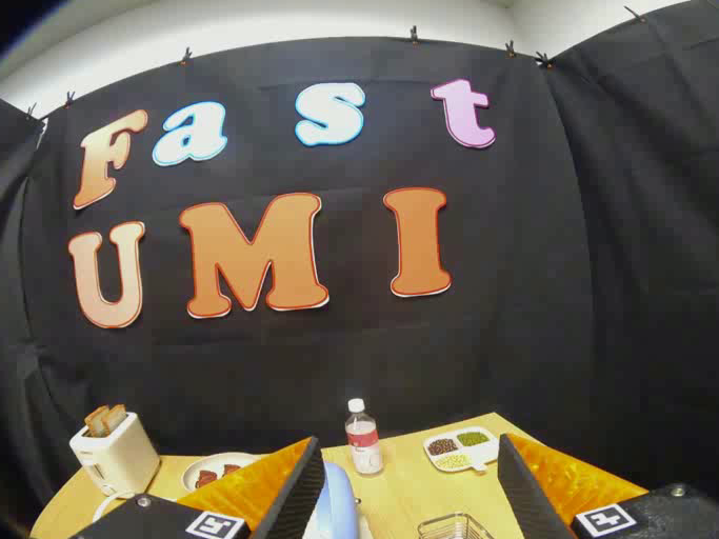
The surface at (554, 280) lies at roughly 80.6 cm from the camera.
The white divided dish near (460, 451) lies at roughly 56.9 cm from the camera.
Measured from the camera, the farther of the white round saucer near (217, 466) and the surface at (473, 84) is the surface at (473, 84).
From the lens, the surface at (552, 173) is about 82.8 cm away.
